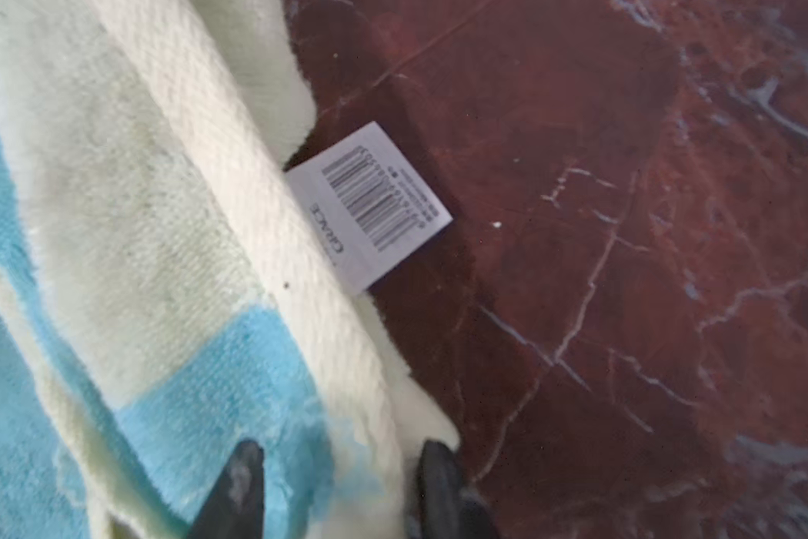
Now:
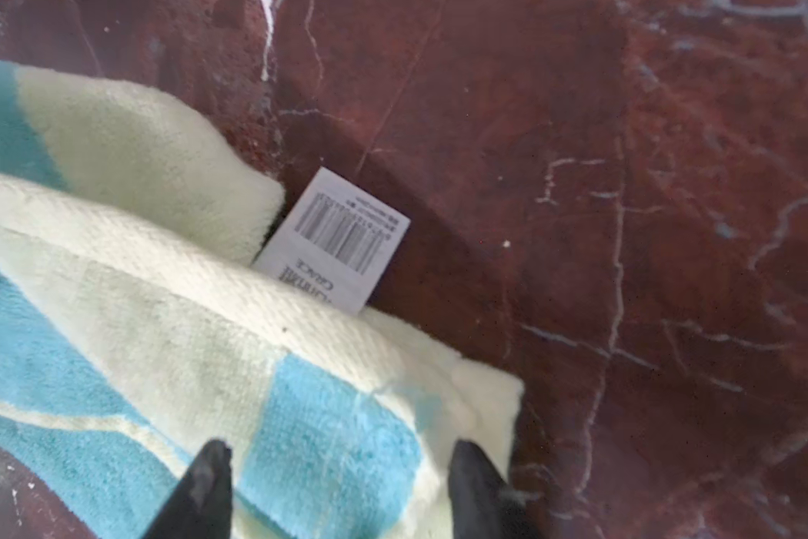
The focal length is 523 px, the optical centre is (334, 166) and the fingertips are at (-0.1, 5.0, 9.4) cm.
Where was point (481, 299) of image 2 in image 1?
[451, 266]
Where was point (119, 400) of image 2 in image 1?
out of view
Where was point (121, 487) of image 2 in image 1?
out of view
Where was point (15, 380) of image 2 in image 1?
out of view
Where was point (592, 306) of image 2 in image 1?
[553, 313]
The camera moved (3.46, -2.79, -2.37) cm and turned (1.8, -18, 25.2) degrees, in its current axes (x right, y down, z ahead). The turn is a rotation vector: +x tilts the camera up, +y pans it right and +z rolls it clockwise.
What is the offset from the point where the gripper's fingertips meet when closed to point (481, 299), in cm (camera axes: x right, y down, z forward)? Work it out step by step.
Match in image 1: (451, 266)
Lens distortion: small
Without the rotation = (451, 266) rotated by (-1.8, 18, -25.2) degrees = (682, 191)
Shift in x = 682 - 481 = 201 px
Pixels from centre = 682 - 334 = 348 px
Depth = (focal length × move right - pixels from centre × move ahead) / shift = (523 × 3.46 - 348 × (-2.37)) / 201 = (1809.58 - (-824.76)) / 201 = 2634.34 / 201 = 13.1 cm
Right of the camera ≈ 3.7 cm
Down from the camera ≈ 3.1 cm
From the fingertips = (right, down, depth) - fingertips = (3.7, 3.1, 13.1) - (-0.1, 5.0, 9.4) = (3.8, -1.9, 3.7) cm
Between the fingers? no
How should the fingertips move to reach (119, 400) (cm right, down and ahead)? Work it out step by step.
Match in image 1: out of view, so can't triangulate
Depth by eye ≈ 16.1 cm
Right of the camera ≈ -6.6 cm
Down from the camera ≈ 6.7 cm
From the fingertips = (right, down, depth) - fingertips = (-6.6, 6.7, 16.1) - (-0.1, 5.0, 9.4) = (-6.5, 1.7, 6.7) cm
Between the fingers? no
